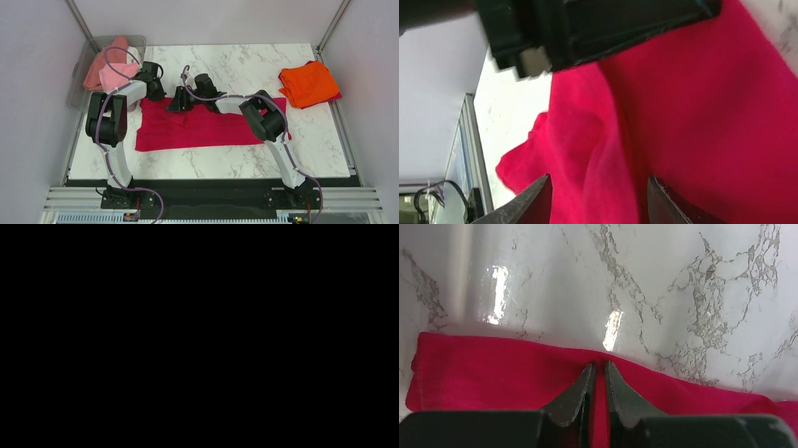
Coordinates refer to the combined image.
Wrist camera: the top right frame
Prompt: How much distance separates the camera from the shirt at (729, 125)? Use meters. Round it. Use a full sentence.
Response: The camera sees the shirt at (729, 125) at a depth of 0.13 meters.

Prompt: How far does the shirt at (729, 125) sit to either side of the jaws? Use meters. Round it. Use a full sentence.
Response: The sideways correction needed to align the end effector with the shirt at (729, 125) is 0.06 meters right.

